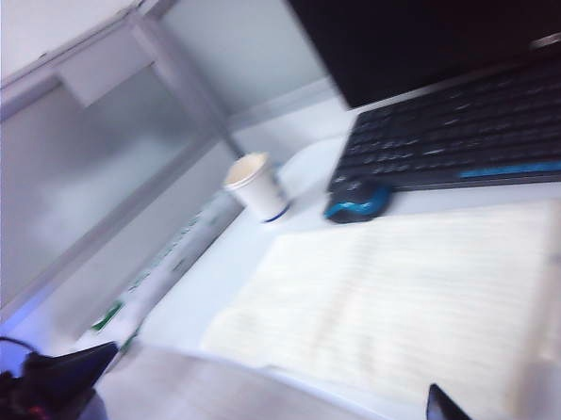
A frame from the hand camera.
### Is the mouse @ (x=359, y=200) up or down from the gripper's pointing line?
For pointing at the mouse @ (x=359, y=200), the required vertical shift in gripper coordinates is down.

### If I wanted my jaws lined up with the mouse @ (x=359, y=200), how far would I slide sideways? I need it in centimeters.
For the mouse @ (x=359, y=200): 6 centimeters to the right.

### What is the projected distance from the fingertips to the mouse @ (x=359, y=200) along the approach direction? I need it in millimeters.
That'd be 386 millimeters.

